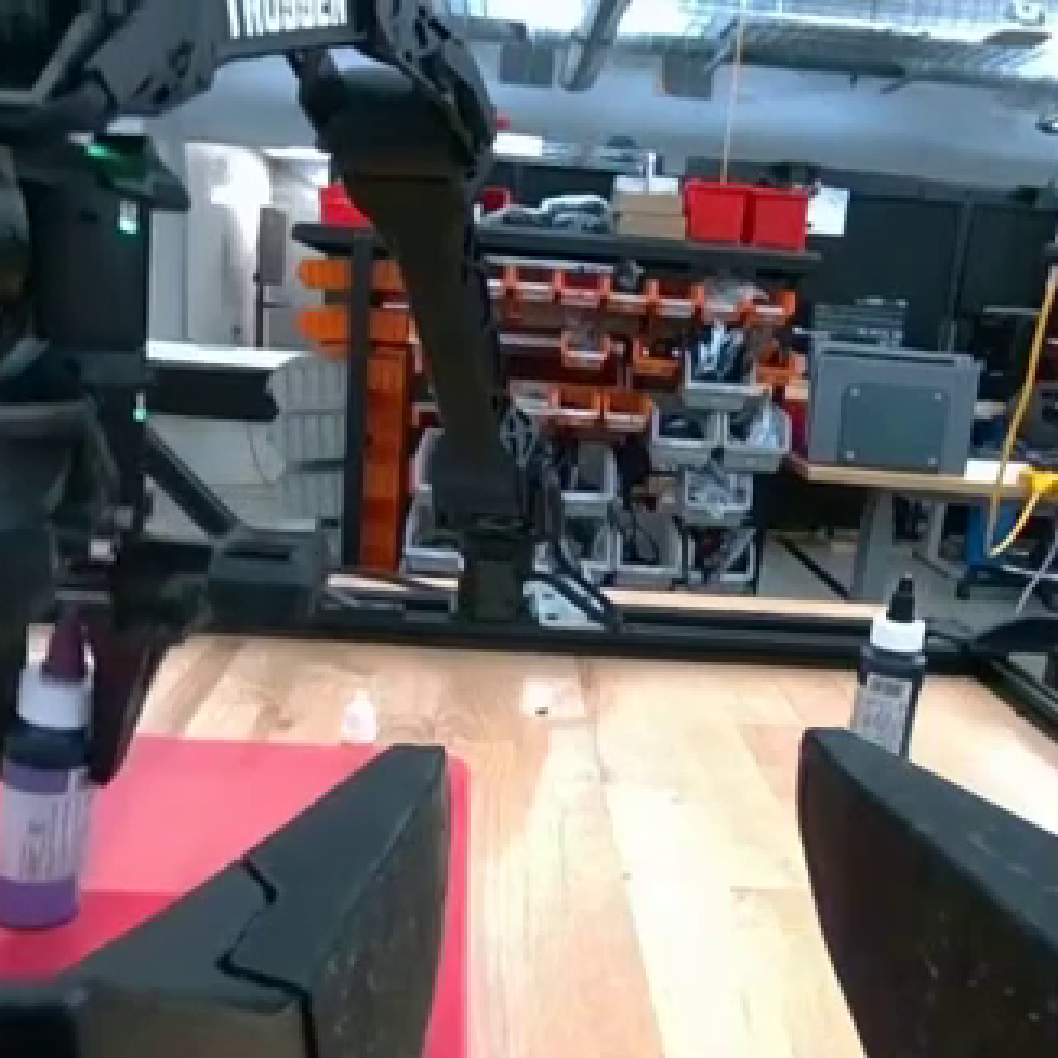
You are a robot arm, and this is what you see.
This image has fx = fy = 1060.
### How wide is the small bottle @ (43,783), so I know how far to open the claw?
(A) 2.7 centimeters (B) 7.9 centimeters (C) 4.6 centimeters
A

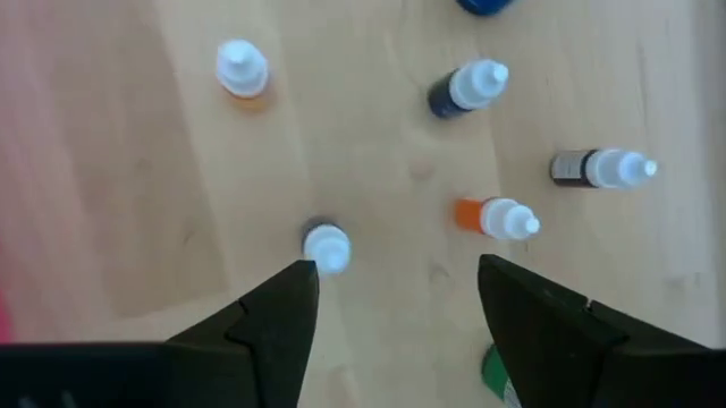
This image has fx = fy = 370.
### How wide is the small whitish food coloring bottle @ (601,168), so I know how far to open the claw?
1.8 centimeters

